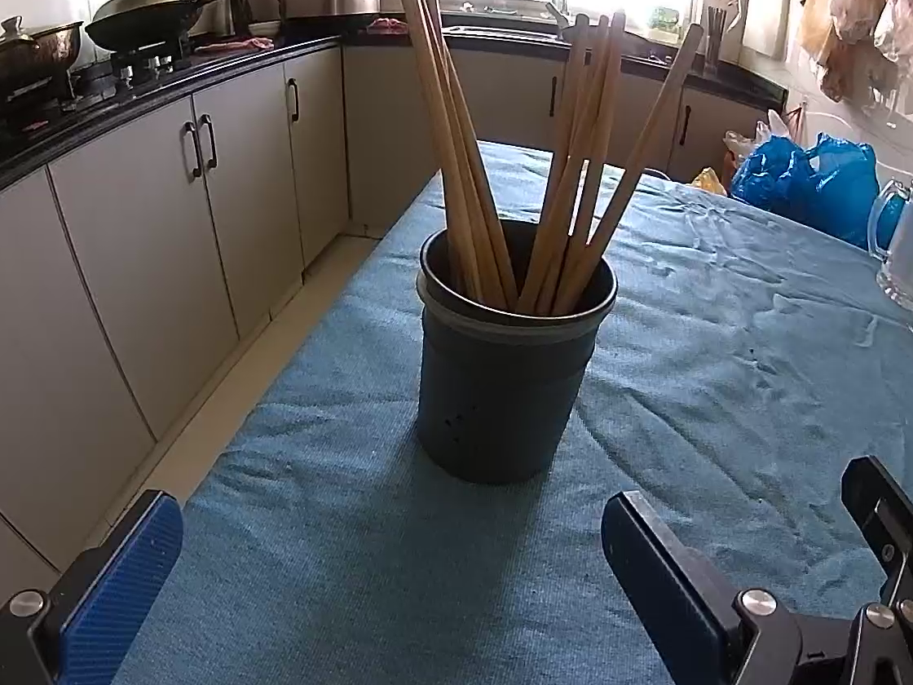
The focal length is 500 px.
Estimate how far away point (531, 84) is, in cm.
132.0
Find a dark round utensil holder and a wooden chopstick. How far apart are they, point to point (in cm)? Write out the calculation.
Dark round utensil holder: pixel (500, 376), depth ≈ 18.6 cm
Wooden chopstick: pixel (635, 166), depth ≈ 18.6 cm
Gap in the image plane ≈ 10.8 cm
Depth gap = 18.6 − 18.6 = 0.0 cm
Total distance = √(gap in the image plane² + depth gap²) = √(10.8² + 0.0²) = 10.8 cm
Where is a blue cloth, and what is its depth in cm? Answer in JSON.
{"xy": [377, 648], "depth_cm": 16.8}
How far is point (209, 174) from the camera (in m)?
1.03
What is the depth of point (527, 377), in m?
0.18
